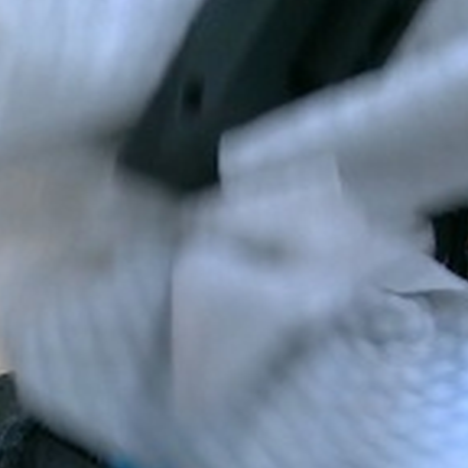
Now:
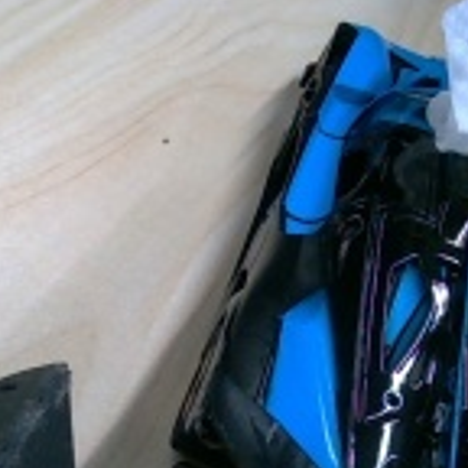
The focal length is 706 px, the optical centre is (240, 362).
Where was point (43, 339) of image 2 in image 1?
out of view
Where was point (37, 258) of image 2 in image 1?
out of view
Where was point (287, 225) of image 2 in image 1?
hidden
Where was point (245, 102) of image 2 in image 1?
hidden
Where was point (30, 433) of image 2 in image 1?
on the gripper
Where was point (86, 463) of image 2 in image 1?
out of view
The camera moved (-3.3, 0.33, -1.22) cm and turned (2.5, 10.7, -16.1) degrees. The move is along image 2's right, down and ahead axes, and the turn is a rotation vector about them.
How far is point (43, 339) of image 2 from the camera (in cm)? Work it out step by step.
Same point in image 1: out of view, so can't triangulate
Depth ≈ 12.2 cm
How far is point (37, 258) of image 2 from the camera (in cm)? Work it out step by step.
Same point in image 1: out of view, so can't triangulate
Depth ≈ 13.0 cm
